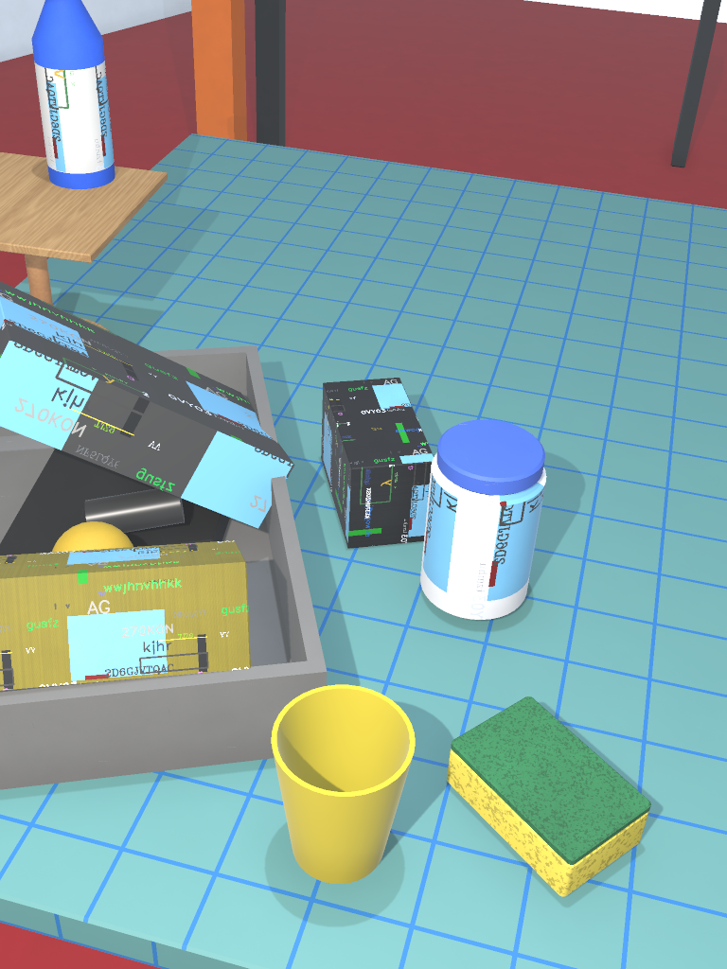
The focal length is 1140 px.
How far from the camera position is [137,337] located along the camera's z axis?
1.16m

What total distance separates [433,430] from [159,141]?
8.122 feet

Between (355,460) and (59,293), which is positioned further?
(59,293)

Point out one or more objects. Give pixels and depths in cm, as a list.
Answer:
- cylinder (136, 510): 84.5 cm
- jar (482, 519): 78.5 cm

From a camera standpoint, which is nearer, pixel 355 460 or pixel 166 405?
pixel 166 405

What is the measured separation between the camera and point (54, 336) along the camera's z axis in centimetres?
82.0

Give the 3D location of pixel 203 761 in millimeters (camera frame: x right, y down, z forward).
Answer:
(-102, 177, 727)

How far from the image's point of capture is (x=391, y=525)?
903 millimetres

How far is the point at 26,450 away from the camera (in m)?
0.99

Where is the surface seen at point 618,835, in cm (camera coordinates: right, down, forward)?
(14.9, 20.5, 66.6)

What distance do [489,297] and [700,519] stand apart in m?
0.41

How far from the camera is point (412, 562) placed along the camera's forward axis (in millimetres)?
900

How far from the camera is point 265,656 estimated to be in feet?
2.65

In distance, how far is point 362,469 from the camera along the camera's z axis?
86.4cm

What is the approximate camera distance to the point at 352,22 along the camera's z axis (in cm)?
433.3

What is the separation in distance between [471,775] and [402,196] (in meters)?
0.96

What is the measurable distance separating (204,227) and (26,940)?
84.9 cm

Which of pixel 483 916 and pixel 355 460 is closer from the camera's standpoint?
pixel 483 916
